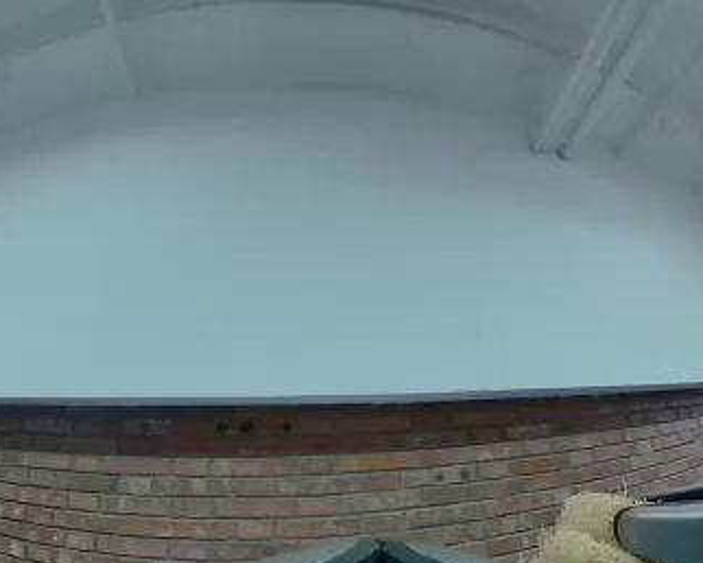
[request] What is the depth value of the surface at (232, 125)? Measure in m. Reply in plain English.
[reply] Seen from the camera, the surface at (232, 125) lies at a depth of 1.477 m.
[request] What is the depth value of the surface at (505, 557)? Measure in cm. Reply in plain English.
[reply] Relative to the camera, the surface at (505, 557) sits at a depth of 67.0 cm.
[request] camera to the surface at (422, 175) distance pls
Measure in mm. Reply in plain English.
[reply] In this image, the depth of the surface at (422, 175) is roughly 1375 mm.
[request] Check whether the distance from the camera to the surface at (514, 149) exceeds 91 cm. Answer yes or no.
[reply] Yes.
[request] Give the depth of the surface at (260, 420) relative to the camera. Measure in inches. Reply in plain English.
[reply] The distance between the lens and the surface at (260, 420) is 34.5 in.
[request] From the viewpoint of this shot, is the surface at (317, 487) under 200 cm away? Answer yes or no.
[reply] Yes.
